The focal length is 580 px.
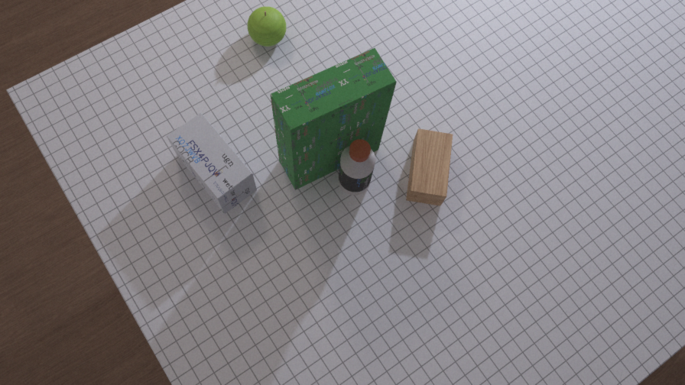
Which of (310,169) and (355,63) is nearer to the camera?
(355,63)

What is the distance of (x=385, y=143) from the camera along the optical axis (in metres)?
0.965

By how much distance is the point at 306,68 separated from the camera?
100.5 cm

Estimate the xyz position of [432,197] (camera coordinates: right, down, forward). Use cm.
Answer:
(13.9, 0.8, 90.2)

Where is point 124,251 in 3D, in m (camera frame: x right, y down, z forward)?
(-0.331, 0.090, 0.883)

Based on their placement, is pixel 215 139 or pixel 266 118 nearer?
pixel 215 139

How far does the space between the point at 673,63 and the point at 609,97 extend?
0.488ft

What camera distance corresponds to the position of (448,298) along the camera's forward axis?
883mm

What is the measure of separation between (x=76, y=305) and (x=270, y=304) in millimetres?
1052

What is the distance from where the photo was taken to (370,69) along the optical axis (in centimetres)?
75.7

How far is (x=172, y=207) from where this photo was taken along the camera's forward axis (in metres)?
0.910

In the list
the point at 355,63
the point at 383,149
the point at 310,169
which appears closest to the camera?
the point at 355,63

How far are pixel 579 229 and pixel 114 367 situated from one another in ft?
4.261

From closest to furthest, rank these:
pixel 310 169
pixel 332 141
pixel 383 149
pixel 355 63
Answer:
pixel 355 63 < pixel 332 141 < pixel 310 169 < pixel 383 149

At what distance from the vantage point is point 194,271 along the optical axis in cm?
87.8

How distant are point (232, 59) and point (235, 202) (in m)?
0.267

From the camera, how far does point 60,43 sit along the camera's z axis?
6.424 feet

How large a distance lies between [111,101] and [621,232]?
858mm

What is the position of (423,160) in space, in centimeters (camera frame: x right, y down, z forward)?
(12.6, -5.1, 90.8)

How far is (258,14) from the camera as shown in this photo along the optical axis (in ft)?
3.174

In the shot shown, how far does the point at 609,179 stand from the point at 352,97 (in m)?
0.493

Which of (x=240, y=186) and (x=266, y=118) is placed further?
(x=266, y=118)

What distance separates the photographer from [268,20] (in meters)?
0.964
